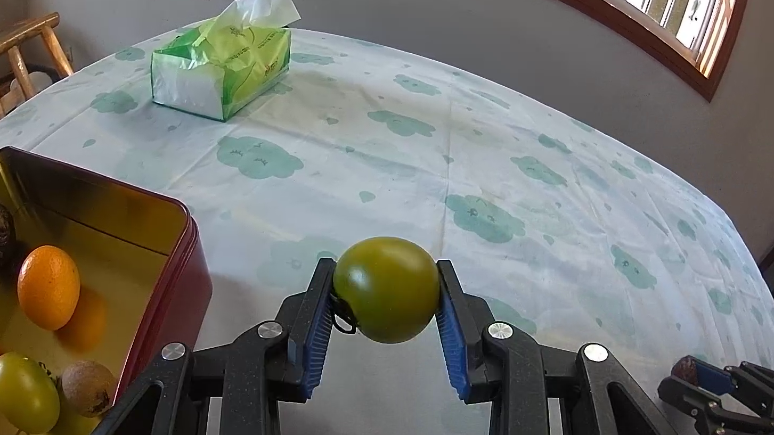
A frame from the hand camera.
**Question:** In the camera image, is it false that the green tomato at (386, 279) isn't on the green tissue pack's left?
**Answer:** no

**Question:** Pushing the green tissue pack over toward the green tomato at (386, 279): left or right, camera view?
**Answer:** right

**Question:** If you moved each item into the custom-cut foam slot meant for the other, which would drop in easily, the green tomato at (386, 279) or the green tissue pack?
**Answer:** the green tomato

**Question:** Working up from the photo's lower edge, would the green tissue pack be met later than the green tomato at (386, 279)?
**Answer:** yes

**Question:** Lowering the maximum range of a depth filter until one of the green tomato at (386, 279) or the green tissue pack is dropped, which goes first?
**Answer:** the green tissue pack

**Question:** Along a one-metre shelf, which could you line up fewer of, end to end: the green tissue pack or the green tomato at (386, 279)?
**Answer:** the green tissue pack

